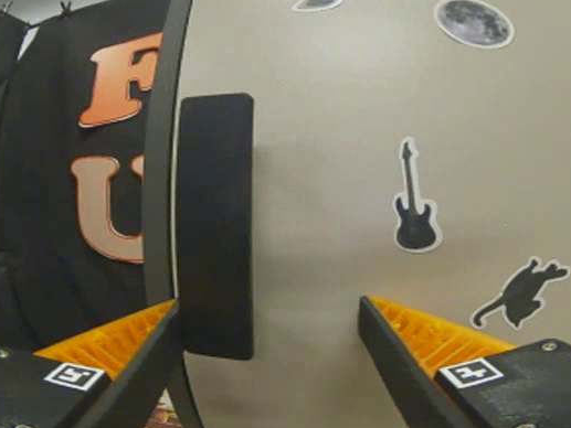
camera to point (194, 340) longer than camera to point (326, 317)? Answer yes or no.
no
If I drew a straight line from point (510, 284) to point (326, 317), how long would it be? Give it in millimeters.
99
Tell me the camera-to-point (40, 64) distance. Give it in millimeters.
837
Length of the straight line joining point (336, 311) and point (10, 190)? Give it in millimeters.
1073
